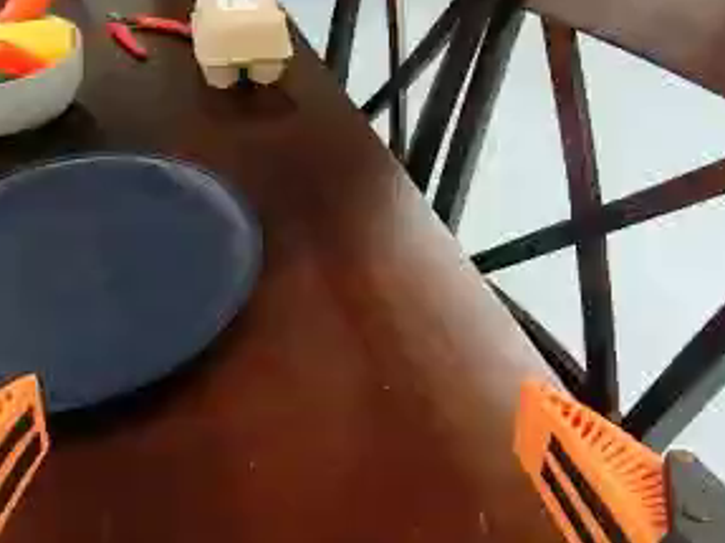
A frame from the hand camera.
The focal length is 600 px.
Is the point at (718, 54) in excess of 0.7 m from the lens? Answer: no
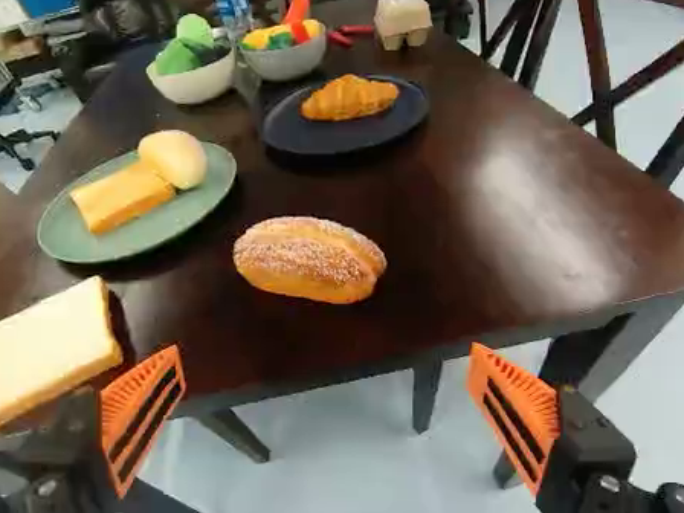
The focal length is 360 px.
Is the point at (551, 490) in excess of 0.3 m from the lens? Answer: no
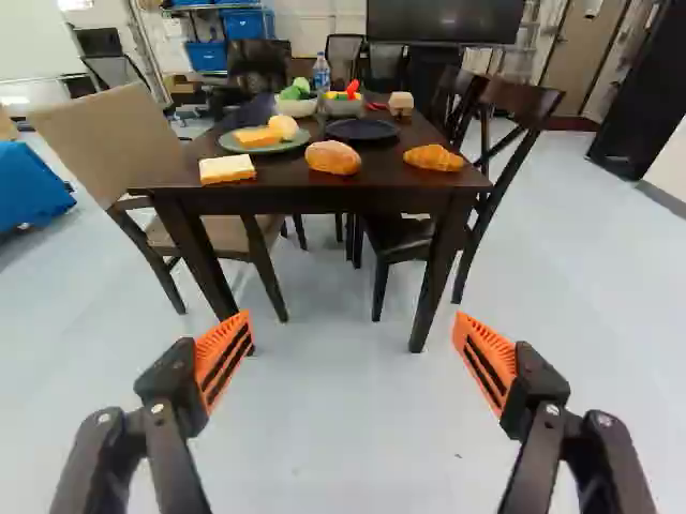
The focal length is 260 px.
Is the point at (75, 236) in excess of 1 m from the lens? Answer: yes
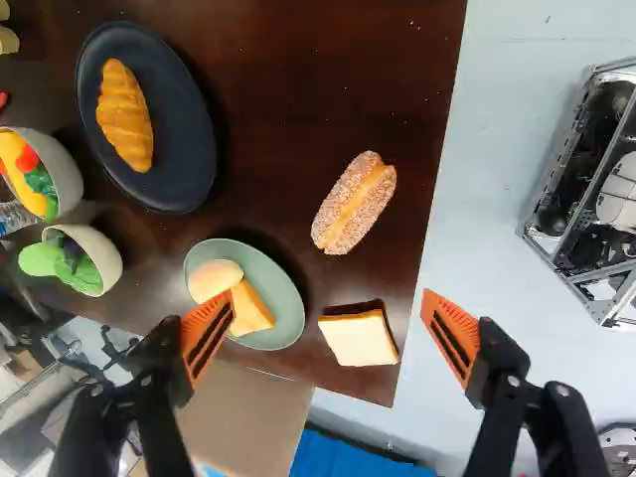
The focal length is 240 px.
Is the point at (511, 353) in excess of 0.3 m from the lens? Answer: no
